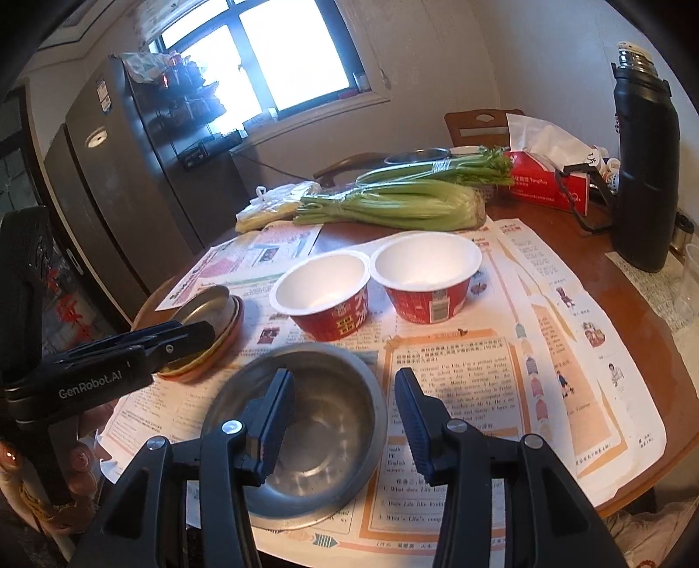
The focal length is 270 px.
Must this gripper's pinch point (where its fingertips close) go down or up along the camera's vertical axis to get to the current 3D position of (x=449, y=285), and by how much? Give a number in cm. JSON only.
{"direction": "up", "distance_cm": 5.2}

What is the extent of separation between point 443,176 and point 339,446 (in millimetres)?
435

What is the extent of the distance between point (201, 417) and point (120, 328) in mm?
1843

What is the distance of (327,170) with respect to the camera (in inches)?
51.38

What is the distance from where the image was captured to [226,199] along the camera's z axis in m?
1.21

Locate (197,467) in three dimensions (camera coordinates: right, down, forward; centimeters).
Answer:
(-4.6, 5.0, 6.2)

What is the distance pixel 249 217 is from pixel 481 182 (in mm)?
520

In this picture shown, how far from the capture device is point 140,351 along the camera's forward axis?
93mm

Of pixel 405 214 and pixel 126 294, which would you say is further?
pixel 126 294

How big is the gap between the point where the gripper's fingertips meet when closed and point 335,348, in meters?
0.07

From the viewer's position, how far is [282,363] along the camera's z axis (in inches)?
8.57

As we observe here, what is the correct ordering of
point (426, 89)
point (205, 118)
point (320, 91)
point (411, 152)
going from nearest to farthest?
1. point (411, 152)
2. point (205, 118)
3. point (426, 89)
4. point (320, 91)

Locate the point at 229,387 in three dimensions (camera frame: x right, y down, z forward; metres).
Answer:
(-0.099, 0.069, 0.204)

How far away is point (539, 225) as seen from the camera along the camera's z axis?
0.32m

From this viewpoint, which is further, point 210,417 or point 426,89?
point 426,89

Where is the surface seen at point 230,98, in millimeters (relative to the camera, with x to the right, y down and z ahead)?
(-681, -1217, 1117)

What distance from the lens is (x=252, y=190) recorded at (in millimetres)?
1411

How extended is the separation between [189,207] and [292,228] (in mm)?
707

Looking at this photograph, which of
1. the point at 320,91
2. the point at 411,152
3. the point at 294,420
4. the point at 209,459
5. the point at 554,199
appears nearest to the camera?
the point at 209,459

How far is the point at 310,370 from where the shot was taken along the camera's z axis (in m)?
0.22

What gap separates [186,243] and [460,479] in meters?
1.15

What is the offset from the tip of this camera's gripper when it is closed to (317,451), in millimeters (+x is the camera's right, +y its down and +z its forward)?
(-23, 75, 54)

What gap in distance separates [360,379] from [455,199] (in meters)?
0.29

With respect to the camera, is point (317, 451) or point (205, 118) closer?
point (317, 451)

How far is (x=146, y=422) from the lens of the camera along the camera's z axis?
0.823 ft

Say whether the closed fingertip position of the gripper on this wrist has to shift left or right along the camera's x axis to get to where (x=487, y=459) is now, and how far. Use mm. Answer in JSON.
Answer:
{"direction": "right", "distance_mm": 39}

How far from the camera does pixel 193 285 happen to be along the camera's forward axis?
52.2 cm
